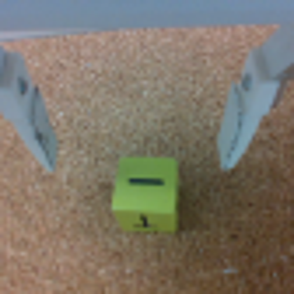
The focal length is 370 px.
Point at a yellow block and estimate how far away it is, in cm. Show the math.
Position in the image: (145, 197)
Edges: (113, 194), (176, 194)
Size in pixels = 176 - 113 = 63 px
Real size ≈ 3.5 cm
Distance from the camera = focal length * real size / size in pixels = 370 * 3.5 / 63 = 20.6 cm
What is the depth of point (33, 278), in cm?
21.7
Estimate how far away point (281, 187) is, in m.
0.233
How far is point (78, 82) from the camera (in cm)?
29.3
